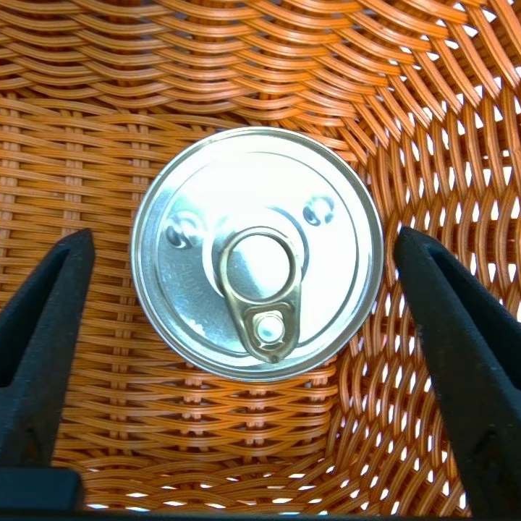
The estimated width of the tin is 6.5cm.
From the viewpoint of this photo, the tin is 12.2cm away.
